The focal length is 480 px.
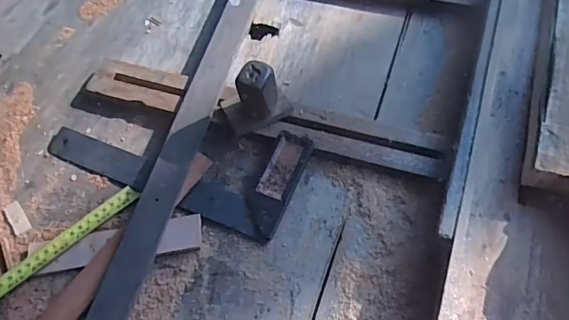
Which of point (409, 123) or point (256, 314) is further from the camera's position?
point (409, 123)

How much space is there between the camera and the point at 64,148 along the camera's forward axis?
583 mm

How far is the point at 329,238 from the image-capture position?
49.2 cm

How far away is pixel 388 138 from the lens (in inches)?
21.04

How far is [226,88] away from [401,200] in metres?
0.25

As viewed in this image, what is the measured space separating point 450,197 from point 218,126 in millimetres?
271

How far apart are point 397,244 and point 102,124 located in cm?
38.6

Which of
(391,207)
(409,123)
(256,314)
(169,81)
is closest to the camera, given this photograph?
(256,314)

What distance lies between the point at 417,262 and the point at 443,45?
0.31 meters

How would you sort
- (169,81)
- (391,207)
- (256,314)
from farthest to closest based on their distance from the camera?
1. (169,81)
2. (391,207)
3. (256,314)

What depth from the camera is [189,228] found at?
0.51 m

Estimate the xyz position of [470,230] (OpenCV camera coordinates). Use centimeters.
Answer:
(18.9, 7.2, 48.4)

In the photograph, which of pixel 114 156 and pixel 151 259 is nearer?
pixel 151 259

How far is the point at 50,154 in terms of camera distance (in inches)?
22.91

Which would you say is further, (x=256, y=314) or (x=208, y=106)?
(x=208, y=106)

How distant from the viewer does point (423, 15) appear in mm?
653

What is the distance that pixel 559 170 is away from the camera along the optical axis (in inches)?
18.56

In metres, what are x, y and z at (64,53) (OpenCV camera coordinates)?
(-0.311, -0.150, 0.678)

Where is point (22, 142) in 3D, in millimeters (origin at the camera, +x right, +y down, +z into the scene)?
(-326, -22, 598)

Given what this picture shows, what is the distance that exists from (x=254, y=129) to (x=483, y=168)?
0.26m

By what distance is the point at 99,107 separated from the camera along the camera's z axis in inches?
24.21

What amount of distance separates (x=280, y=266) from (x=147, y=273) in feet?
0.44

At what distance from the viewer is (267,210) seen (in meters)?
0.50
